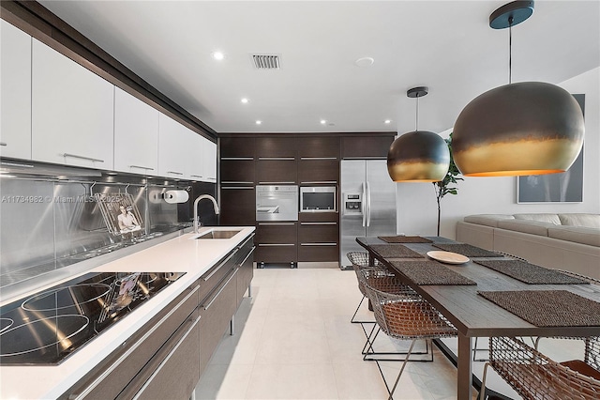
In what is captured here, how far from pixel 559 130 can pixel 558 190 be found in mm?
6074

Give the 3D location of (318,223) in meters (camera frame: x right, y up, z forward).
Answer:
(0.34, -0.43, 5.21)

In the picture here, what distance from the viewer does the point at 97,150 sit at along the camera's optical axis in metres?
1.61

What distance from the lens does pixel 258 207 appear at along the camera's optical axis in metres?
5.18

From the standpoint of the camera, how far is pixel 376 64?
2371 mm

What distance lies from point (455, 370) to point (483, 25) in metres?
2.50

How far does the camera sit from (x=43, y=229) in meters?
1.59

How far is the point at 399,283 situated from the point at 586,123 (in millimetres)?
6075

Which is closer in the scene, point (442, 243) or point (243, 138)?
point (442, 243)

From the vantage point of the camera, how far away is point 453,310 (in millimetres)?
1348

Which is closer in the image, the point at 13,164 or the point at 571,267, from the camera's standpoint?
the point at 13,164

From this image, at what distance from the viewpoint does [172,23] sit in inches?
70.2

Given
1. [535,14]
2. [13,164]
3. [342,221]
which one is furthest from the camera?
[342,221]

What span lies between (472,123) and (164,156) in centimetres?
235

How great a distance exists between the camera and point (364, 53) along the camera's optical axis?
2189 mm

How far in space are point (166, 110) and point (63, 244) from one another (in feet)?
4.57

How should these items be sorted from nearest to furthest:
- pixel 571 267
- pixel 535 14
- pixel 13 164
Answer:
pixel 13 164 < pixel 535 14 < pixel 571 267

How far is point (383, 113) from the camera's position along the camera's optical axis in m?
3.89

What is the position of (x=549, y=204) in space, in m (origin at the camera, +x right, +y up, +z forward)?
(5.12, -0.09, 5.70)

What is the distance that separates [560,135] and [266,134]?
4.40 m

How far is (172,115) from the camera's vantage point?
268 centimetres

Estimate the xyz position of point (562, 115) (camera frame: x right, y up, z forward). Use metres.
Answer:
(1.15, 0.37, 1.22)

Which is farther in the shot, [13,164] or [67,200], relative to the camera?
[67,200]
